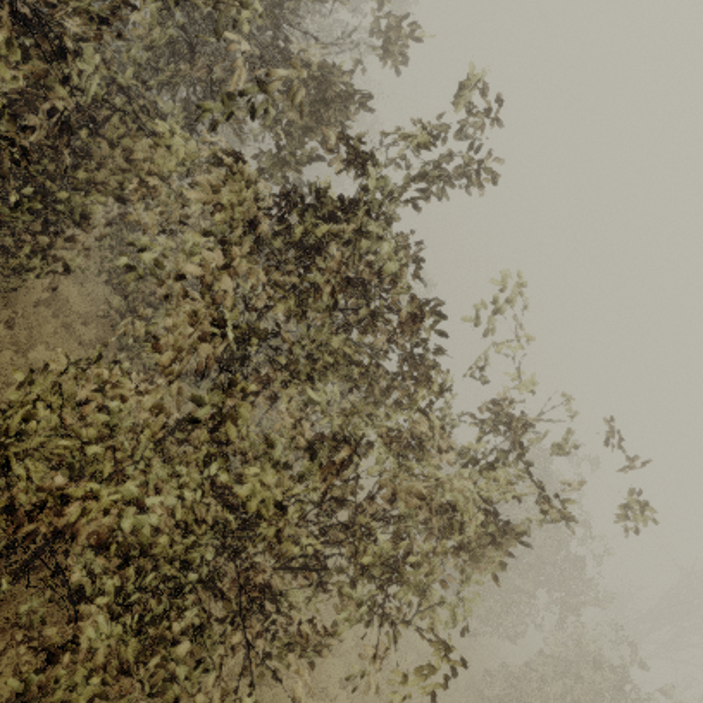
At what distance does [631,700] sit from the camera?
1427 cm

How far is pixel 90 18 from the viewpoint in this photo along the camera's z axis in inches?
139

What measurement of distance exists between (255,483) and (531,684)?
15.3 m

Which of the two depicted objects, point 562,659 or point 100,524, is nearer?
point 100,524

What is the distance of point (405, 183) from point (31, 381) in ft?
10.2

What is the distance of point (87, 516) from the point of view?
3.01 m

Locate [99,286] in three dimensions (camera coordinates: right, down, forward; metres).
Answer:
(-5.16, -1.35, 10.98)

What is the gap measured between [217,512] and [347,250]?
235 cm

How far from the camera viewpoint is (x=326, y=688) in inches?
389

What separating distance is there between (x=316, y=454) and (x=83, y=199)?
3975 mm

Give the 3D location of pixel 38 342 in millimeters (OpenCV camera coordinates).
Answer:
(-4823, -175, 8316)

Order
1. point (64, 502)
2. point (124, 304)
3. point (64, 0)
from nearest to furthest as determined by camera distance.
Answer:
1. point (64, 0)
2. point (64, 502)
3. point (124, 304)

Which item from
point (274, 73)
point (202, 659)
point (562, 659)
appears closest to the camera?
point (274, 73)

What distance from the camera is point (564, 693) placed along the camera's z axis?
1489 centimetres

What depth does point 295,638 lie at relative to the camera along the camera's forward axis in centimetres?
479

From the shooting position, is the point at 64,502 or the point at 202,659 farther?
the point at 202,659

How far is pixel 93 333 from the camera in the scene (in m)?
10.0

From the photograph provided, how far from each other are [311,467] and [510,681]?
16797 millimetres

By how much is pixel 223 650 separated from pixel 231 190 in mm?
2967

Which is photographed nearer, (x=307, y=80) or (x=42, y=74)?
(x=42, y=74)

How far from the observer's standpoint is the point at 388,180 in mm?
3433

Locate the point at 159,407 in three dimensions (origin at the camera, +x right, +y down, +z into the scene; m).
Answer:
(-0.99, 0.28, 2.82)

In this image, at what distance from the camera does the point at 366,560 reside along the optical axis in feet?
12.7
